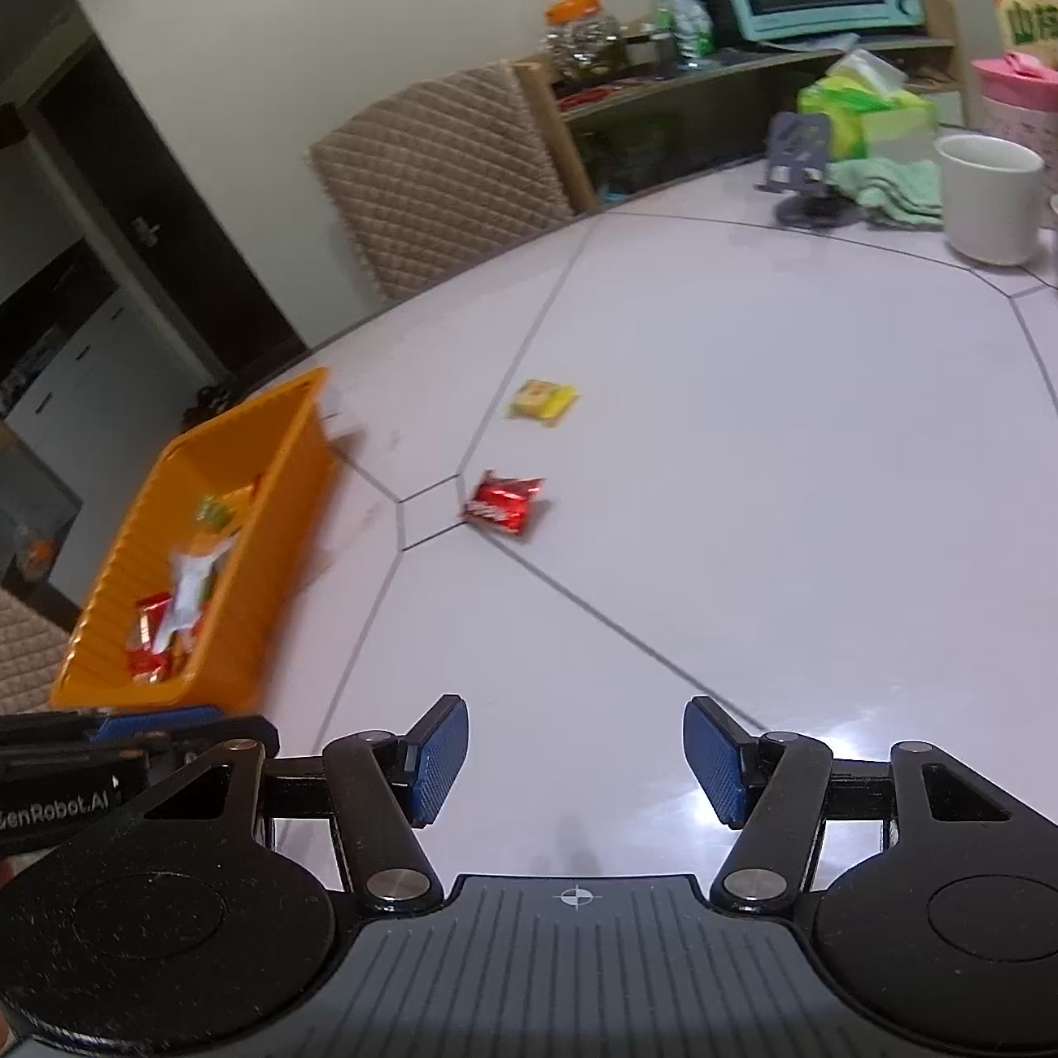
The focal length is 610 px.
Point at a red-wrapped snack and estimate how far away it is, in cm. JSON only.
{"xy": [502, 501], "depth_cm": 33.6}
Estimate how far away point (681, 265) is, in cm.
45.5
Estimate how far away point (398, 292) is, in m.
1.124
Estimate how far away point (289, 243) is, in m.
1.197
